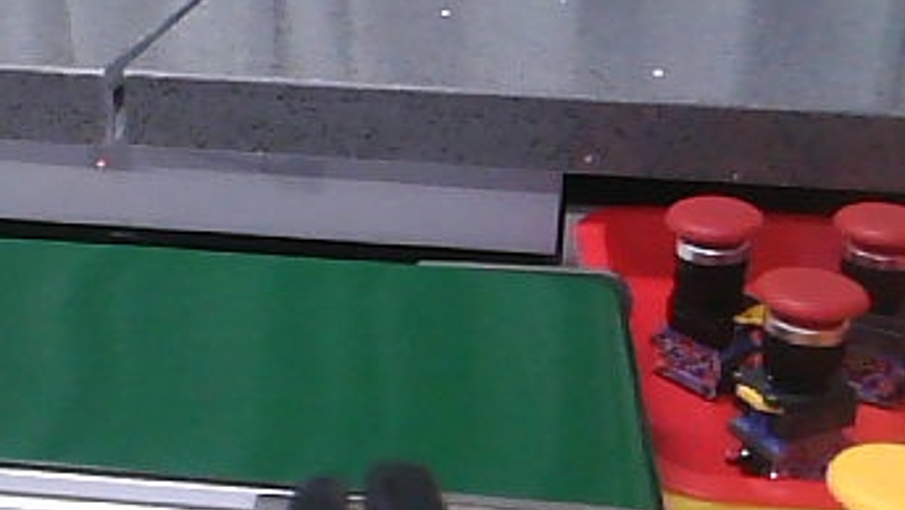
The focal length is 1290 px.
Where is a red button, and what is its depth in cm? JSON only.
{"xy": [706, 222], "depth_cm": 51.1}
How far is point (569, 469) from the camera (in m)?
0.360
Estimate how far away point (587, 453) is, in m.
0.369
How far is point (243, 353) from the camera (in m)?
0.420
